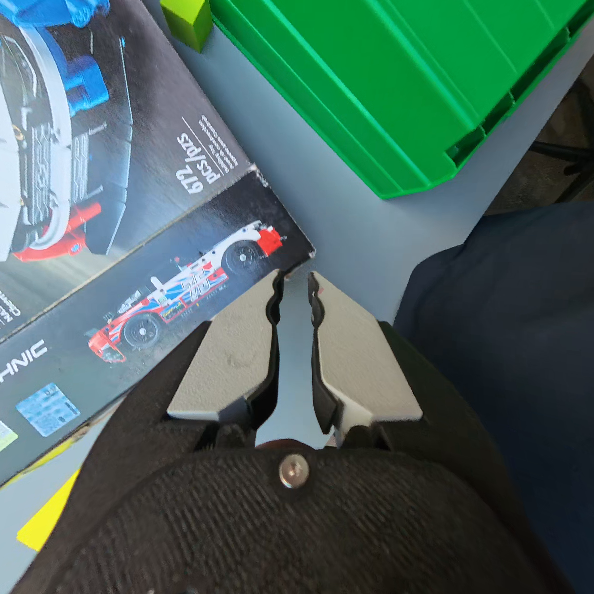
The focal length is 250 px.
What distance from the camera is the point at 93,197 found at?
149mm

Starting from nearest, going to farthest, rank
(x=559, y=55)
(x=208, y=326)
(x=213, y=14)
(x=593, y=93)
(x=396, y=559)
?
1. (x=396, y=559)
2. (x=208, y=326)
3. (x=559, y=55)
4. (x=213, y=14)
5. (x=593, y=93)

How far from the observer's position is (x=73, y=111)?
0.471 feet

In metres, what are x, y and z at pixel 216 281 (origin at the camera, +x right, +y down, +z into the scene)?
(-0.053, -0.010, 0.162)

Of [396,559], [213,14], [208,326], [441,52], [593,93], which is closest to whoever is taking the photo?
[396,559]

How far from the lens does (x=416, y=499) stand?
46 millimetres

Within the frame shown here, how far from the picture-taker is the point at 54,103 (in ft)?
0.466

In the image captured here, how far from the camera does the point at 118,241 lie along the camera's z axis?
0.503 ft

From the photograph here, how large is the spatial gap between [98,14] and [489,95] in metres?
0.229

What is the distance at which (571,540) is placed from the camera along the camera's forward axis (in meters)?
0.119

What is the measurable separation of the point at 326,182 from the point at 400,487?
0.241 meters

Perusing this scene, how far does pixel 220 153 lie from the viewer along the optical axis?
0.157 meters

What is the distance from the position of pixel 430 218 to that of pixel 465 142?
78 mm

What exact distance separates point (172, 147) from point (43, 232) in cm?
9.1

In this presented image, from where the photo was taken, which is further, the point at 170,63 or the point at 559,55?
the point at 559,55

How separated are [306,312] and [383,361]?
17.1 cm

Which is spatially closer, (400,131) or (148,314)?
(148,314)

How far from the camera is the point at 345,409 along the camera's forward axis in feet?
0.219

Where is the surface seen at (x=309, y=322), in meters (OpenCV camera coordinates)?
(0.013, 0.026, 0.250)

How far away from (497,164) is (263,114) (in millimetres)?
246

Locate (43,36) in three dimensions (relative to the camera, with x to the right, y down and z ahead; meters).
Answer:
(-0.140, -0.144, 0.138)

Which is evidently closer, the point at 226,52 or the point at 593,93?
the point at 226,52

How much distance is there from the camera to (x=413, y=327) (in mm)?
259

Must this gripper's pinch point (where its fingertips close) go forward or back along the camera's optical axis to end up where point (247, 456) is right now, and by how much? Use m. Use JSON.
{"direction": "back", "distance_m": 0.101}

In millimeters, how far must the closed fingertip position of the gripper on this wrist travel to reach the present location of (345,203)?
128

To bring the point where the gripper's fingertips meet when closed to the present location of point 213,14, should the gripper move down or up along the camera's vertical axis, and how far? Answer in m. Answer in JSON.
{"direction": "up", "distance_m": 0.220}

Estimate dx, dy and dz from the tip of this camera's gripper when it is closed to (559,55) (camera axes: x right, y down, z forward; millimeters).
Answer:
(188, -158, 26)
